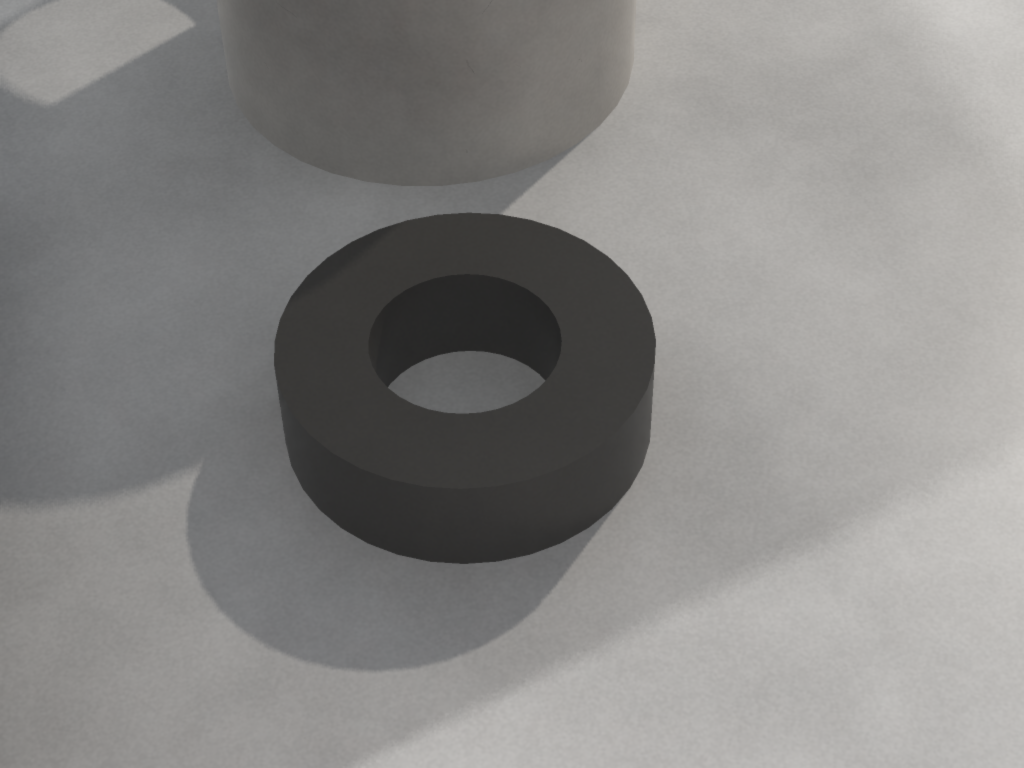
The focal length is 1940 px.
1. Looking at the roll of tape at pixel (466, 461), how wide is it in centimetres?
6.0
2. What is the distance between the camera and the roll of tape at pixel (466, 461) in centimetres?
30.3
